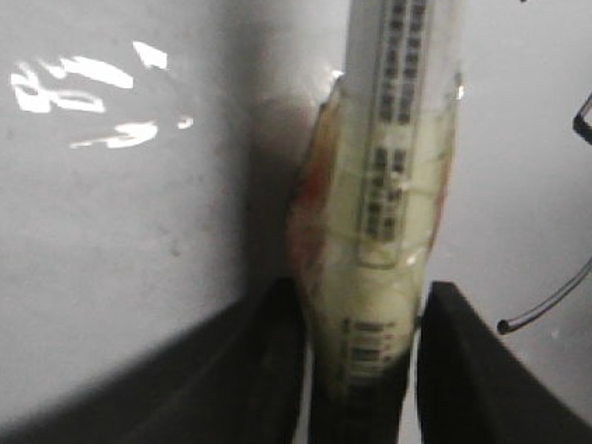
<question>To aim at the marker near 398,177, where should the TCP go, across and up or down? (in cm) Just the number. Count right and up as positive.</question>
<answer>0.4, 3.8</answer>
